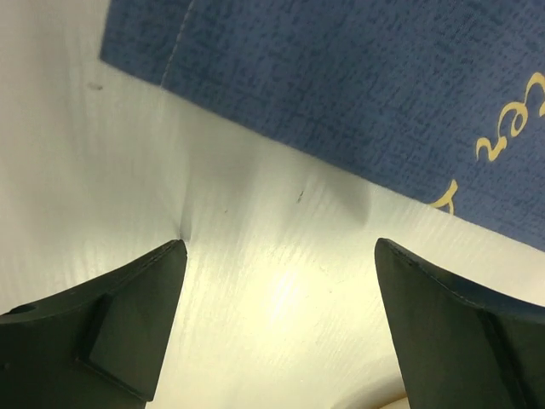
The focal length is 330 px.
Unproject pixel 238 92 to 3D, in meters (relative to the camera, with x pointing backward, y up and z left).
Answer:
(-0.115, 0.039, 0.013)

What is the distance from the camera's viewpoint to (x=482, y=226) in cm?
16.2

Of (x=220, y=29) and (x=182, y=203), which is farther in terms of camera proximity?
(x=182, y=203)

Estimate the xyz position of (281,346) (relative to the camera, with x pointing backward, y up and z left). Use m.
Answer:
(-0.211, -0.090, -0.003)

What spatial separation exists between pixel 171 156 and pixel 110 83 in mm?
32

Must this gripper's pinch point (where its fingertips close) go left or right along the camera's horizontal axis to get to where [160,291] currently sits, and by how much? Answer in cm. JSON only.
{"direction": "left", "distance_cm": 4.3}

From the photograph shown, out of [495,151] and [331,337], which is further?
[331,337]

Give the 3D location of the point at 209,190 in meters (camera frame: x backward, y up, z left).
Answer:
(-0.138, 0.006, 0.028)

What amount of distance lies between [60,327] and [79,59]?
83 millimetres

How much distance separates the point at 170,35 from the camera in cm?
10.3

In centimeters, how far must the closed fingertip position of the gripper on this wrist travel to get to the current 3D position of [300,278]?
3.4

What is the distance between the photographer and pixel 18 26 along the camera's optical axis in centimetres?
9.8

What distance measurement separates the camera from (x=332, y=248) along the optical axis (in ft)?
0.535

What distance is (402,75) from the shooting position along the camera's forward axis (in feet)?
0.382

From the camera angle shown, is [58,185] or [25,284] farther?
[25,284]

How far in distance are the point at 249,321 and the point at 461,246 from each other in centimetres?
12.2

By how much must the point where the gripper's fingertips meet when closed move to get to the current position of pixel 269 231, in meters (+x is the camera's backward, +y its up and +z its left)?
(-0.004, 0.007, 0.004)

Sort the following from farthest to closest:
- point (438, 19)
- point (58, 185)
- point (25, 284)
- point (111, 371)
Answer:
1. point (25, 284)
2. point (58, 185)
3. point (438, 19)
4. point (111, 371)

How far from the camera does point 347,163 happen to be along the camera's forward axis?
13.6 cm

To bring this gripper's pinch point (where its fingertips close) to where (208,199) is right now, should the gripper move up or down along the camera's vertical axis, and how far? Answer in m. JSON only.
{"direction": "up", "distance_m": 0.021}

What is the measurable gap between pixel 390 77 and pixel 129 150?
0.324ft

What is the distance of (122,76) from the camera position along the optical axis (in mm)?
109

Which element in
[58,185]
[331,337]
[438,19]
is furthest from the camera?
[331,337]

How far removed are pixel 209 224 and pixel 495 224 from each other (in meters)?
0.139

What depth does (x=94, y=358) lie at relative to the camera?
0.257 ft

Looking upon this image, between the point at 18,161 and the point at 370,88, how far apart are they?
0.133m

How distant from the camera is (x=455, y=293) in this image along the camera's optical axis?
85 mm
